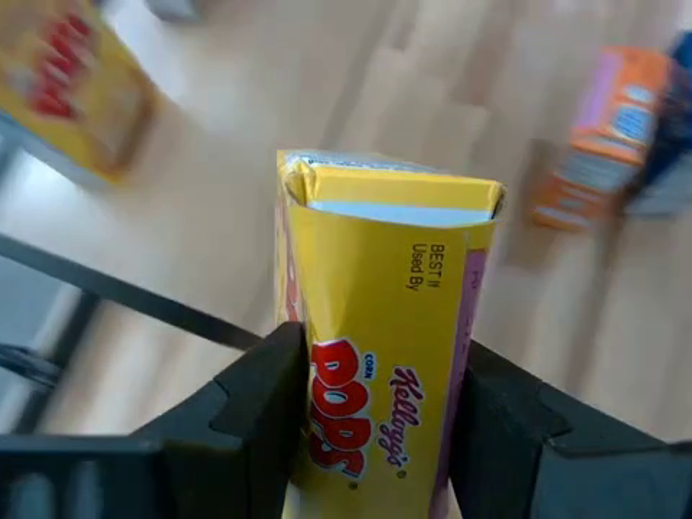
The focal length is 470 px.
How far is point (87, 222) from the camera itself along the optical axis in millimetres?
279

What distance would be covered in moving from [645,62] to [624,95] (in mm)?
26

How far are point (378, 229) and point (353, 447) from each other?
37 millimetres

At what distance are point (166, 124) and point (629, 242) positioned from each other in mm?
353

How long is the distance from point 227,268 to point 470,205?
200 millimetres

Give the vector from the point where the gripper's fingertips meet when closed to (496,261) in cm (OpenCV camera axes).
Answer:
(11.6, -1.8, 27.4)

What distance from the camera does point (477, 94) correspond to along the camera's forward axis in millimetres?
433

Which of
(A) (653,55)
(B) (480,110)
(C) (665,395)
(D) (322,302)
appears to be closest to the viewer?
(D) (322,302)

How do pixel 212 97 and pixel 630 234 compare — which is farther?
pixel 630 234

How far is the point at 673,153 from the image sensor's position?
0.988 ft

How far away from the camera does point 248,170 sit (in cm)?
27.3

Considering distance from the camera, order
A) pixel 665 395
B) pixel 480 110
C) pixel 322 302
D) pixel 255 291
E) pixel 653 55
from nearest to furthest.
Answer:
pixel 322 302 < pixel 255 291 < pixel 653 55 < pixel 665 395 < pixel 480 110

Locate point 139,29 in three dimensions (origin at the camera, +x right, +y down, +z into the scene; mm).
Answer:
(-145, -162, 321)

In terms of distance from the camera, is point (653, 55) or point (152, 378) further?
point (152, 378)

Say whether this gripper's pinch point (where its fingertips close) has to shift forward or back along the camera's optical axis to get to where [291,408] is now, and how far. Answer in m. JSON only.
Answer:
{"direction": "back", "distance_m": 0.026}

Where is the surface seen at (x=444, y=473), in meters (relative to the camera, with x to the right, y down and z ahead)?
(0.017, 0.038, 0.083)

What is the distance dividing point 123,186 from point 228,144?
7.1cm

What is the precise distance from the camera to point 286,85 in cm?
28.8

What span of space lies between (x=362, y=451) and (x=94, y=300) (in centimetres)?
42.2

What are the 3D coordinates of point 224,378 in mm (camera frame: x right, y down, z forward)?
(-20, 19, 74)

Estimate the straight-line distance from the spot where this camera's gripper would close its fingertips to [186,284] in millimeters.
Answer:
174

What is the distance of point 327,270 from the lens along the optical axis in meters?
0.073

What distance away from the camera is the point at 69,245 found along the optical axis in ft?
0.904

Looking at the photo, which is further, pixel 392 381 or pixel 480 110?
pixel 480 110

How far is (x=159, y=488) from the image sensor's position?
3.5 centimetres

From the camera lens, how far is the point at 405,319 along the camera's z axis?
7.4cm

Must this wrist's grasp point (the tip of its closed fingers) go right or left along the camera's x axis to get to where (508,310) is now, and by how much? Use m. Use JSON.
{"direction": "right", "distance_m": 0.121}
